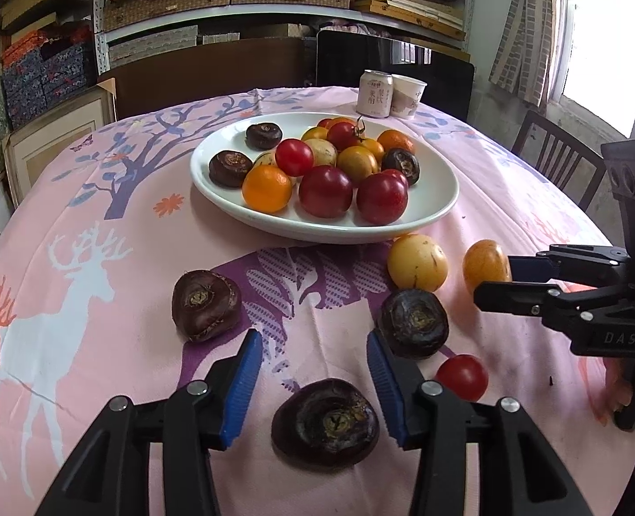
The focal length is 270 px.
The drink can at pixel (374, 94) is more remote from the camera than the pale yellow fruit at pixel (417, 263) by 0.270m.
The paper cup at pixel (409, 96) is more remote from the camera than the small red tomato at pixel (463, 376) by 0.327m.
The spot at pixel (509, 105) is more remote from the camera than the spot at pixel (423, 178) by 0.823m.
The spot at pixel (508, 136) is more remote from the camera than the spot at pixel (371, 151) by 0.936m.
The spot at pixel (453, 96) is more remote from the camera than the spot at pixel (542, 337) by 1.069m.
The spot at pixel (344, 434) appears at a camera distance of 0.088m.
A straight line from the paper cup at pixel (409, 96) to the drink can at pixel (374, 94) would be 0.073m long.
